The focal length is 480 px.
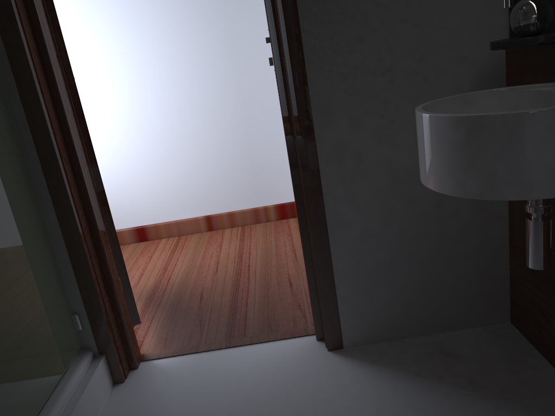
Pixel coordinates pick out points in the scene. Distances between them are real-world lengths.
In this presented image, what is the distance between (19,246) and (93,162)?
0.41 metres

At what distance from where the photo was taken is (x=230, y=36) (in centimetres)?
291

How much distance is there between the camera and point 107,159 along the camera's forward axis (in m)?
3.10

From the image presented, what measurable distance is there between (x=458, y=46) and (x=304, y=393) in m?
1.18

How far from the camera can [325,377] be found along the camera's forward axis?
5.25ft

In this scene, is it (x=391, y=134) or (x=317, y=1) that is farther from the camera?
(x=391, y=134)

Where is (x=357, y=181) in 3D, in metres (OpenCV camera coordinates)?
(0.26, -0.09, 1.56)

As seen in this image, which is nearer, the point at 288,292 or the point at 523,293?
the point at 523,293

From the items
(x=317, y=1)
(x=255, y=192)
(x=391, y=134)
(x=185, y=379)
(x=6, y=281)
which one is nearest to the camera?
(x=6, y=281)

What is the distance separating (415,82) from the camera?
1.47 meters

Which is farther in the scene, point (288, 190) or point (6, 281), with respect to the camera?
point (288, 190)

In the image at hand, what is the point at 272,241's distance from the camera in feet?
9.45

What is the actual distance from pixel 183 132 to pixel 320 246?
1.74 m

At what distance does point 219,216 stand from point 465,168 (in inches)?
94.3

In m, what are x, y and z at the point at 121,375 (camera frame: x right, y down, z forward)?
(-0.56, 0.61, 1.74)

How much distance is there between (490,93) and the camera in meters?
1.21

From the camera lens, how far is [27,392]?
1320 mm

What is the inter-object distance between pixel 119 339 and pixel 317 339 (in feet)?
2.40

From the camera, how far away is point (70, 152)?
158 centimetres

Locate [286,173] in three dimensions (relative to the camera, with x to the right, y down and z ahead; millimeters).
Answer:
(59, -227, 3165)

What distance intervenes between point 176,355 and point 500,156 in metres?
1.42

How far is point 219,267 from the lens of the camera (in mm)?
2619

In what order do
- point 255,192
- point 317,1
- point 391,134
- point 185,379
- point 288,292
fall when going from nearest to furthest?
point 317,1
point 391,134
point 185,379
point 288,292
point 255,192
